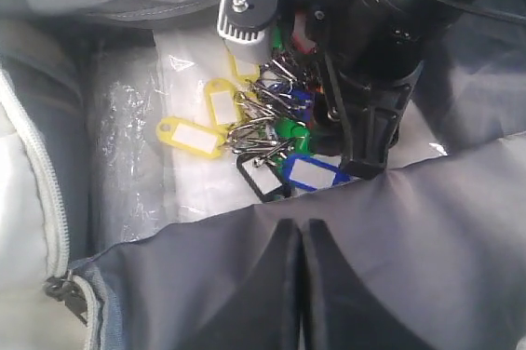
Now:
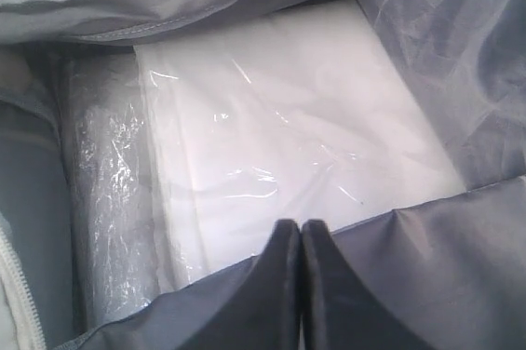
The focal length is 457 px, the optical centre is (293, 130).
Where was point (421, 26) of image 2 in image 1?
hidden
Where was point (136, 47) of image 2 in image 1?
[155, 32]
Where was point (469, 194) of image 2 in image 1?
[451, 155]
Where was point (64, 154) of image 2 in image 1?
[87, 125]
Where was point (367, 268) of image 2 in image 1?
[358, 220]
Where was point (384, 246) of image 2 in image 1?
[374, 201]
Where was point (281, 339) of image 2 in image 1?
on the gripper
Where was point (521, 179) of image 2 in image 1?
[499, 140]
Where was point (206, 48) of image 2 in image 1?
[217, 40]
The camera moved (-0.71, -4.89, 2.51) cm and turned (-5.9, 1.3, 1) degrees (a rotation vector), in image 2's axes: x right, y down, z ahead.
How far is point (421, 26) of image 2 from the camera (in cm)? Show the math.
Match in image 1: hidden, so can't triangulate
Depth ≈ 28.5 cm
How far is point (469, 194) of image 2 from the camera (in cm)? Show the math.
Match in image 1: (451, 155)
Lens distortion: small
Corrected for the turn = (451, 155) rotated by (5.9, -1.3, -1) degrees = (439, 105)
Shift in y = 105 - 194 = -89 px
Pixels from centre = 105 - 130 = -25 px
Depth = (focal length × move down - pixels from centre × move ahead) / shift = (457 × (-4.89) - (-25) × 2.51) / (-89) = (-2234.73 - (-62.75)) / (-89) = -2171.98 / (-89) = 24.4 cm
